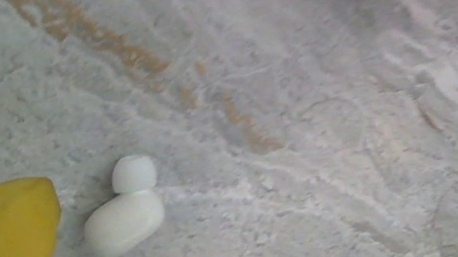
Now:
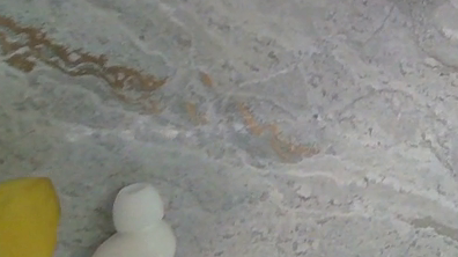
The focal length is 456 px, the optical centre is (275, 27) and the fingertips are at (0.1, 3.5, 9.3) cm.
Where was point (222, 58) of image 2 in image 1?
[215, 52]
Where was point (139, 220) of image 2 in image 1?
[137, 183]
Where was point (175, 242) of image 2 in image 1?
[163, 210]
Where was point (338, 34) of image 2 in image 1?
[304, 45]
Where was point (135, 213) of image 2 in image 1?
[135, 177]
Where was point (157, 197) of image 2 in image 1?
[152, 166]
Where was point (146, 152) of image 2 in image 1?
[144, 127]
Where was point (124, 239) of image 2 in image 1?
[123, 199]
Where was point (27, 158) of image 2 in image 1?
[45, 119]
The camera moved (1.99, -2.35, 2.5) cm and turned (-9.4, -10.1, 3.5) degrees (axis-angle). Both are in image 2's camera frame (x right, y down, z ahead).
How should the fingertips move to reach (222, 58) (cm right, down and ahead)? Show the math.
In image 1: (215, 52)
Lens distortion: small
With the camera's turn undone = (215, 52) rotated by (9.4, 10.1, -3.5) degrees = (295, -22)
Shift in y = -22 - 58 = -80 px
Pixels from centre = -22 - 27 = -49 px
Depth = (focal length × move down - pixels from centre × move ahead) / shift = (456 × (-2.35) - (-49) × 2.5) / (-80) = (-1071.6 - (-122.5)) / (-80) = -949.1 / (-80) = 11.9 cm
Right of the camera = (x - centre x) × depth / focal length = (222 - 275) × 11.9 / 456 = -1.4 cm
Down from the camera = (y - centre y) × depth / focal length = (58 - 27) × 11.9 / 456 = 0.8 cm
Offset = (right, down, depth) - fingertips = (-1.4, 0.8, 11.9) - (0.1, 3.5, 9.3) = (-1.5, -2.7, 2.6) cm
Would closing now pinch that exact spot? no
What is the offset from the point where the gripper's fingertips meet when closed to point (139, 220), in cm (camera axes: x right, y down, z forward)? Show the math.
In image 1: (137, 183)
Lens distortion: small
With the camera's turn undone = (137, 183) rotated by (9.4, 10.1, -3.5) degrees = (232, 104)
Shift in y = 104 - 220 = -116 px
Pixels from centre = 104 - 27 = 77 px
Depth = (focal length × move down - pixels from centre × move ahead) / shift = (456 × (-2.35) - 77 × 2.5) / (-116) = (-1071.6 - 192.5) / (-116) = -1264.1 / (-116) = 10.9 cm
Right of the camera = (x - centre x) × depth / focal length = (139 - 275) × 10.9 / 456 = -3.3 cm
Down from the camera = (y - centre y) × depth / focal length = (220 - 27) × 10.9 / 456 = 4.6 cm
Offset = (right, down, depth) - fingertips = (-3.3, 4.6, 10.9) - (0.1, 3.5, 9.3) = (-3.4, 1.1, 1.6) cm
Would closing now pinch that exact spot? maybe
